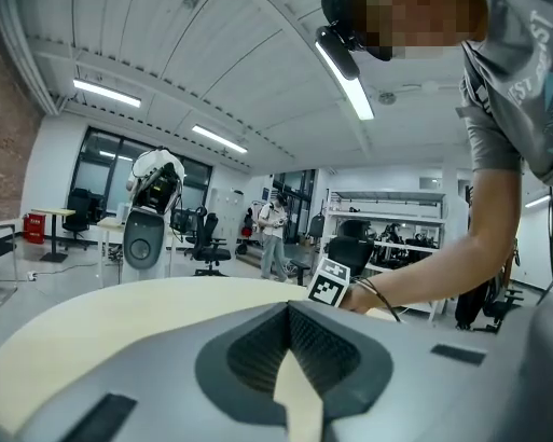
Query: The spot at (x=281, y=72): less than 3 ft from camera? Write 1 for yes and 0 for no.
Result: 0
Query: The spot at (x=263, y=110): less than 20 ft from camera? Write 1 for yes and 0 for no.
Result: 1
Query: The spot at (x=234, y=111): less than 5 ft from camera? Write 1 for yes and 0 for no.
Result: 0
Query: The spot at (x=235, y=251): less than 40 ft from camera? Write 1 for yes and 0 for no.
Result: 1
